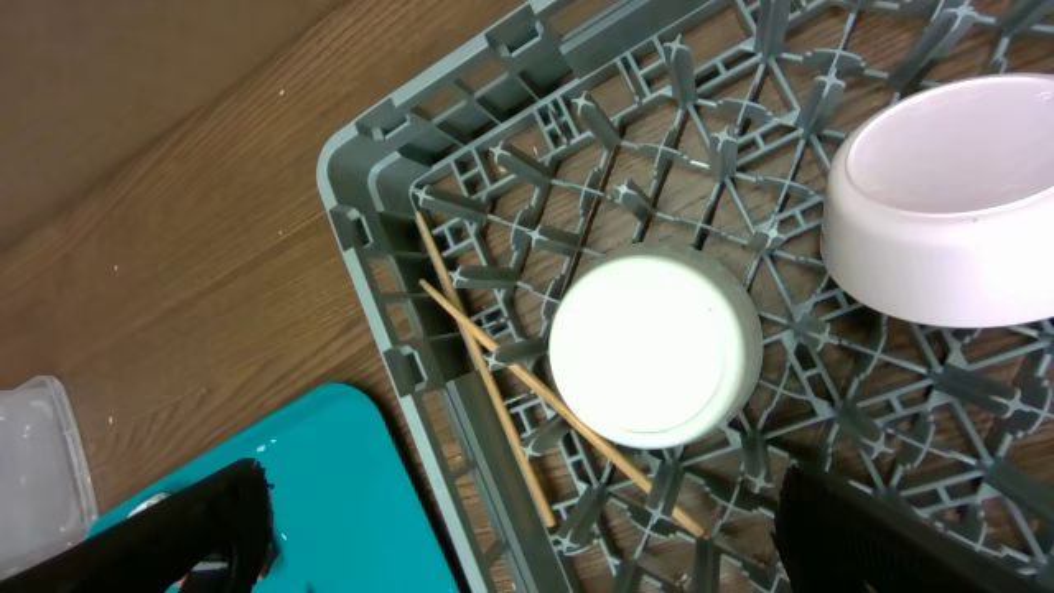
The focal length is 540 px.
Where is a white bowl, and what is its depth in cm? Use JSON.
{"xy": [939, 208], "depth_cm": 20.8}
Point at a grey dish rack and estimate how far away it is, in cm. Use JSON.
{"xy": [631, 121], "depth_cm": 35.9}
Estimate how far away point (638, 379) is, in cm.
26.4
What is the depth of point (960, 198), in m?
0.205
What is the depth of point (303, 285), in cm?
46.8
